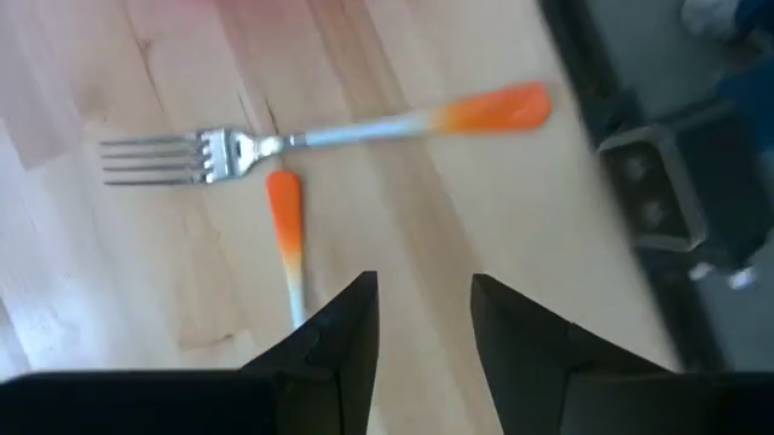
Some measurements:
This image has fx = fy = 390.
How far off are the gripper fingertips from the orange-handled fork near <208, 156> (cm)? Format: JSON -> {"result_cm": 14.4}
